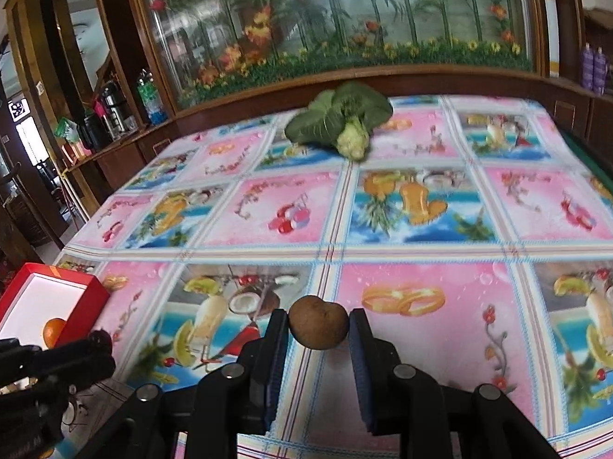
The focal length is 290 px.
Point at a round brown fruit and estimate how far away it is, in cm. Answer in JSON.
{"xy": [318, 322], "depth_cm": 10.9}
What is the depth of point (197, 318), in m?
0.198
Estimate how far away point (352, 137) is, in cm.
31.1
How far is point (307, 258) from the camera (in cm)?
22.1
